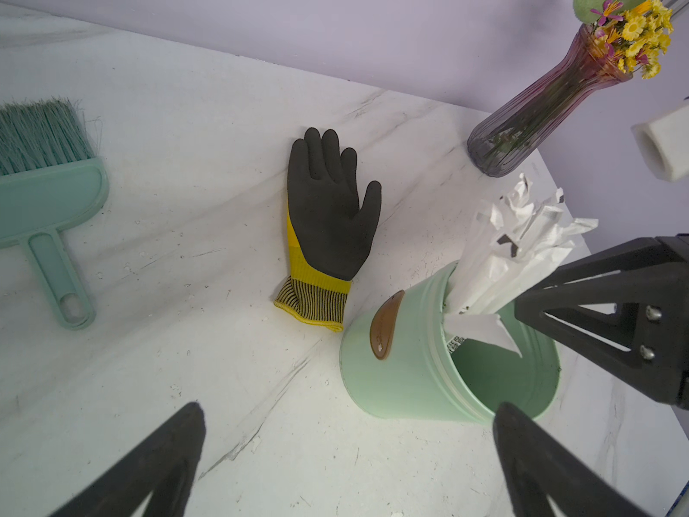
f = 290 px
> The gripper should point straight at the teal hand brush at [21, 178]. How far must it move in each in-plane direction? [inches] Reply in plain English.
Shift 10 inches left and 1 inch up.
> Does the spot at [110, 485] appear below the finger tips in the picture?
Yes.
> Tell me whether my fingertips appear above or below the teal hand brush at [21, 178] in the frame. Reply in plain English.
The fingertips appear below the teal hand brush at [21, 178] in the frame.
